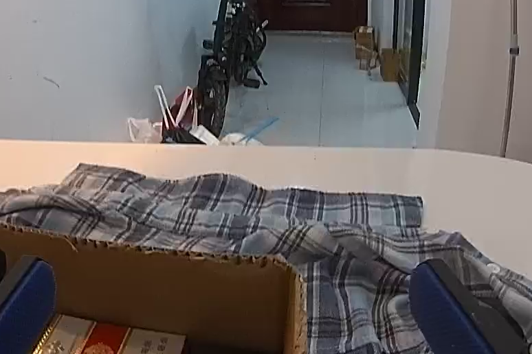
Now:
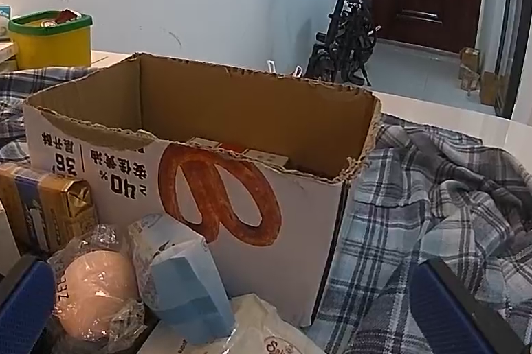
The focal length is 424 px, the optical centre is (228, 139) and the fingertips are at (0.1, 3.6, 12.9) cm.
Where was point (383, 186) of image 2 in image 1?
[315, 321]
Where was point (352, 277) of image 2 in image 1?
out of view
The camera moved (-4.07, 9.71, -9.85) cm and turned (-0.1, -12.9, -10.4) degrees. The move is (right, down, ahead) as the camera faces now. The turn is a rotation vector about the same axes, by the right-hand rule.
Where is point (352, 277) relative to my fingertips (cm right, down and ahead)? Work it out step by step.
Match in image 1: out of view, so can't triangulate
Depth ≈ 25.3 cm
Right of the camera ≈ 7.9 cm
Down from the camera ≈ 8.9 cm
Offset = (right, down, depth) - fingertips = (7.9, 8.9, 25.3) - (0.1, 3.6, 12.9) = (7.8, 5.3, 12.4) cm
Would the fingertips close on that exact spot? no
